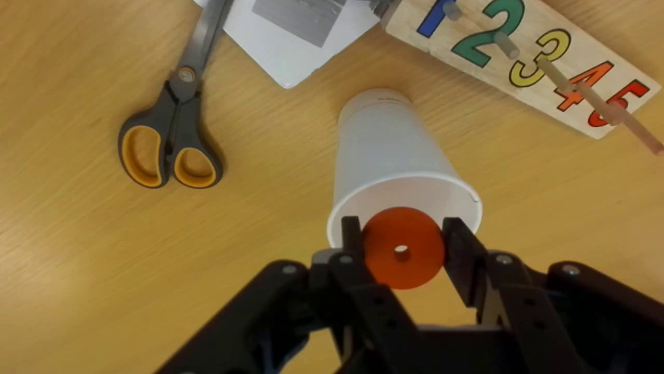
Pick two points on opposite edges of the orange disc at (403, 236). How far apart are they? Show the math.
Actual span ≈ 3.8 cm
Endpoints: (401, 207), (407, 289)
Apparent span = √((407 − 401)² + (289 − 207)²) = 82 px
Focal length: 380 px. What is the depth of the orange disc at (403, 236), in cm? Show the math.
Depth = focal length × actual span ÷ apparent span = 380 × 3.8 ÷ 82 = 17.6 cm
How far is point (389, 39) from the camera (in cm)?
25.1
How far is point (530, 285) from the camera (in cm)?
10.5
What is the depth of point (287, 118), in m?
0.290
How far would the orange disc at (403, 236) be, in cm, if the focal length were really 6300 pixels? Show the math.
Depth = focal length × actual span ÷ apparent span = 6300 × 3.8 ÷ 82 = 292.0 cm
